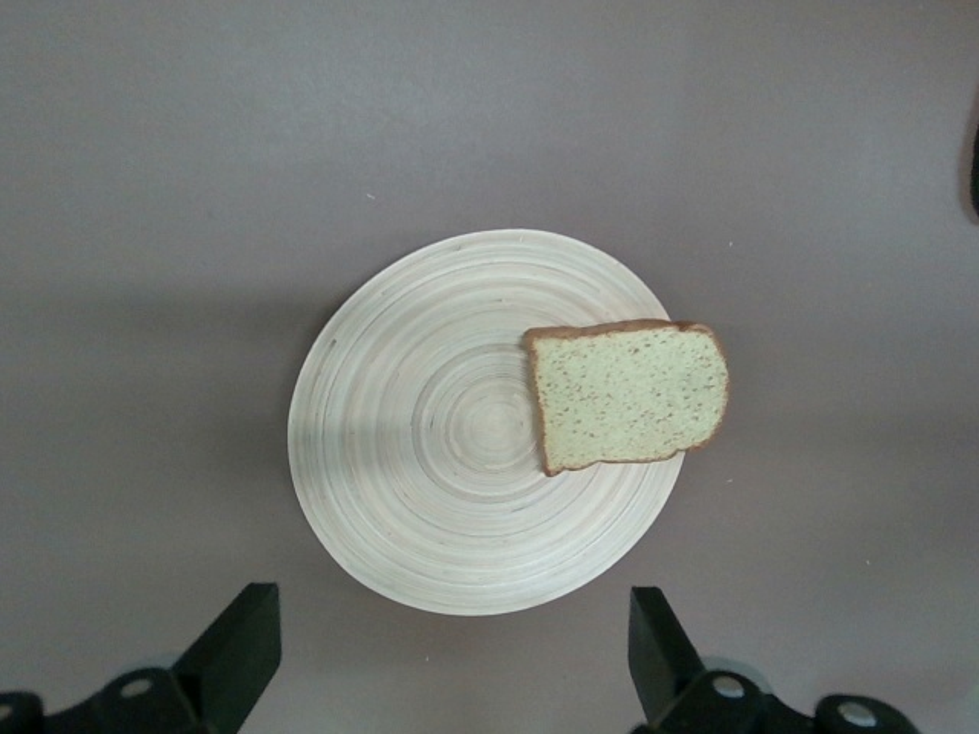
left shift needed to align gripper with the bread? (yes/no)
Answer: No.
How big is the gap between the gripper tips and the plate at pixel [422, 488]? A rough figure will do.
Answer: The distance separating the plate from the fingertips is 298 millimetres.
From the wrist camera's point of view, how high or low is the bread relative to the gripper's aim? A rough figure will do.
Answer: In the tool frame, the up-or-down offset from the tool line to the bread is 25 millimetres up.
